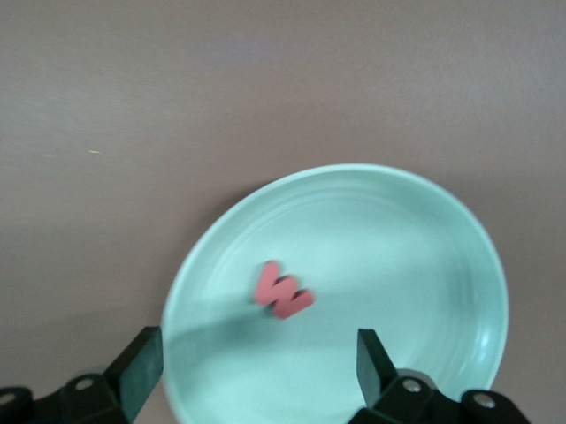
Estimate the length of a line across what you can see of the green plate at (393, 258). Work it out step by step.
Actual span: about 19.0 cm
Opposite edges: (170, 294), (506, 294)
Apparent span = 506 - 170 = 336 px
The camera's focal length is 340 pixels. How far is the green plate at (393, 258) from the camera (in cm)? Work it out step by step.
Depth = focal length * actual span / apparent span = 340 * 19.0 / 336 = 19.2 cm
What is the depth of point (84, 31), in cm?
17.5
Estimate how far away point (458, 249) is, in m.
0.201
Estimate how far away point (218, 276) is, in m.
0.190
